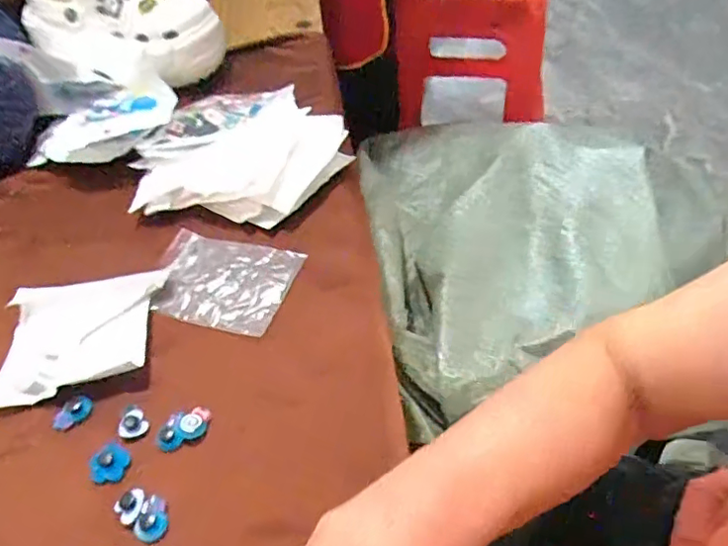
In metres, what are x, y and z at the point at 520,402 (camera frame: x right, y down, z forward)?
(0.086, 0.071, 0.311)

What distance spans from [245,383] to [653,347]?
0.857 feet

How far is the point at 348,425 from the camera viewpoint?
0.387 m

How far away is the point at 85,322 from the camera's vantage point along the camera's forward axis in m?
0.433

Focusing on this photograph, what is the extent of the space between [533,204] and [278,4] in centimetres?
47.6

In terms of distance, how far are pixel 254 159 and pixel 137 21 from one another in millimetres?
248

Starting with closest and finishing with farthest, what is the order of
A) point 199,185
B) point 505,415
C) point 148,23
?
point 505,415
point 199,185
point 148,23

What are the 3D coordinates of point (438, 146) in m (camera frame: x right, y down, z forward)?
(0.140, -0.236, 1.067)

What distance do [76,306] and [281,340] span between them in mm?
164

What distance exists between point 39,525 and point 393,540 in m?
0.248

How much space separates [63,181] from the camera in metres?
0.579

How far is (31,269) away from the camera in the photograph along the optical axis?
51.4cm

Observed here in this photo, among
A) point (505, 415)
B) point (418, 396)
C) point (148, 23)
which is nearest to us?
point (505, 415)

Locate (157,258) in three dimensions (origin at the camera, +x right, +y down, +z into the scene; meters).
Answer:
(-0.181, -0.013, 0.499)

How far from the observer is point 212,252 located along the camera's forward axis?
48.8 centimetres

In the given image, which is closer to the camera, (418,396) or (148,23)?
(148,23)

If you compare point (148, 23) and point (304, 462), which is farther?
point (148, 23)

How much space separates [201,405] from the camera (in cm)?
39.6

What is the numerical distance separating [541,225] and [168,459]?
669mm

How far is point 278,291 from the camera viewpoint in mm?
452

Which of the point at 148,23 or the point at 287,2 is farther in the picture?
the point at 287,2

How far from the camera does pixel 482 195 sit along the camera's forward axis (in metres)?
0.895

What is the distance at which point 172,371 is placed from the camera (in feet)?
1.361
